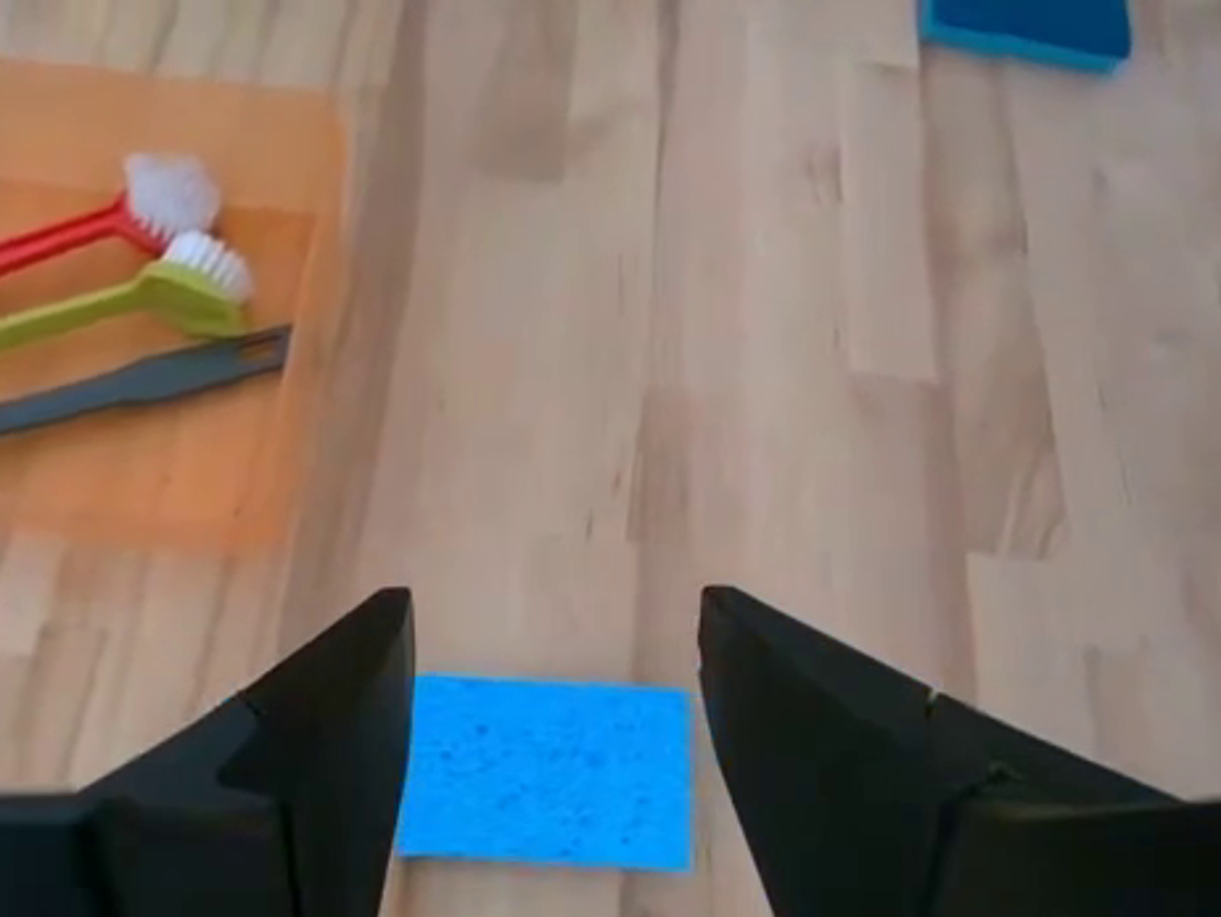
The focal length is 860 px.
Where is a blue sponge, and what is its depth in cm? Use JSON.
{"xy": [551, 780], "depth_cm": 30.6}
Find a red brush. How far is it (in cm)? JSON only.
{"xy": [165, 207], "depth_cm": 35.7}
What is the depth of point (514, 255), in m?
0.399
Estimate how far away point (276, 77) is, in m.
0.429
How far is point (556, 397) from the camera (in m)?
0.375
